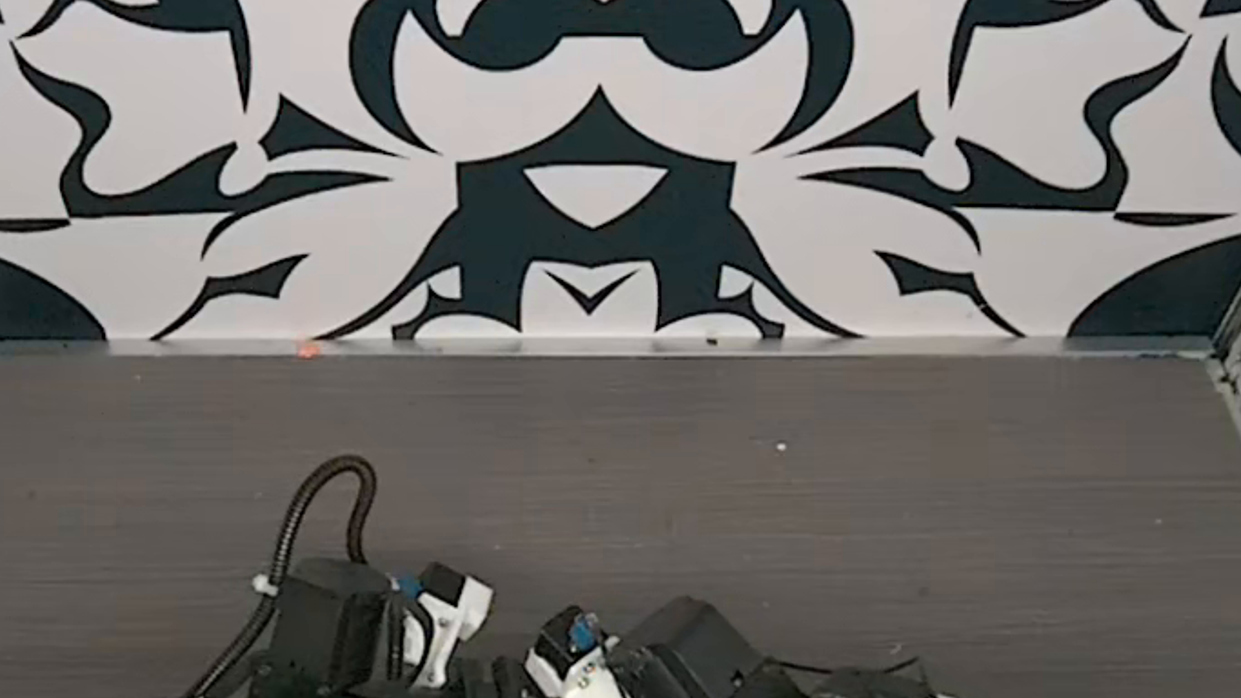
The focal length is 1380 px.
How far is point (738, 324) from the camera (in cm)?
128.1
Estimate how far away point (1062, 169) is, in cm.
115.3
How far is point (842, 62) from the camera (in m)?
1.078
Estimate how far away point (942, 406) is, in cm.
124.8
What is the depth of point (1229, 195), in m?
1.159
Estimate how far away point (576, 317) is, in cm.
126.3
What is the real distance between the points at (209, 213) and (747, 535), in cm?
52.9
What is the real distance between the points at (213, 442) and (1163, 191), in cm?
84.2
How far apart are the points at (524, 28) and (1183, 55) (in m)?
0.512
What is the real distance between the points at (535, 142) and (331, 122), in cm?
16.6
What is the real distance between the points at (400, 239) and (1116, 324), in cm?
66.8
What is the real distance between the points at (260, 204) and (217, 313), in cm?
12.9
